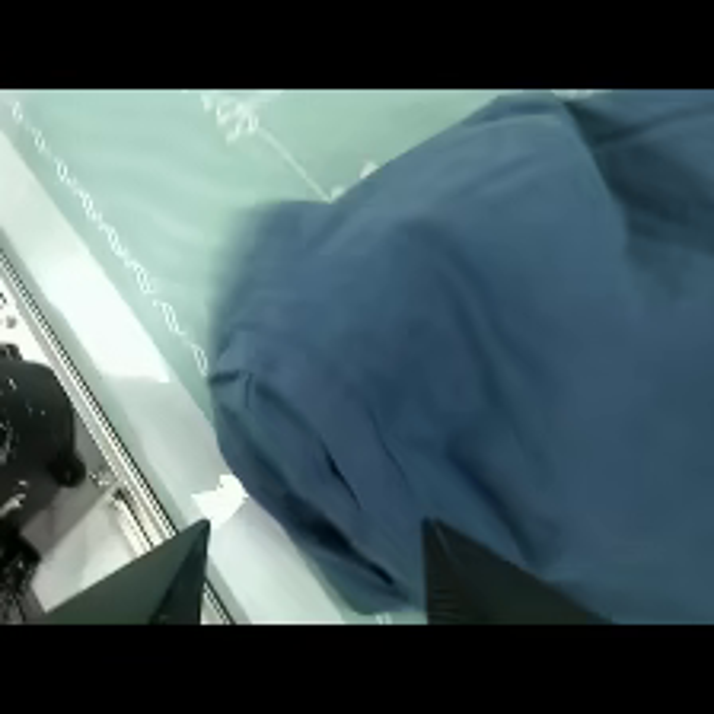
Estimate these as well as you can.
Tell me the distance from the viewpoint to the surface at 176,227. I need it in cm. 44.3
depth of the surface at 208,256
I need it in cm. 42.9
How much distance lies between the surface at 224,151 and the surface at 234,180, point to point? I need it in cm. 2.0
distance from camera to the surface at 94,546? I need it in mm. 478
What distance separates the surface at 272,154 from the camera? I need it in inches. 16.2
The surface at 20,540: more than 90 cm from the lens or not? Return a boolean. false
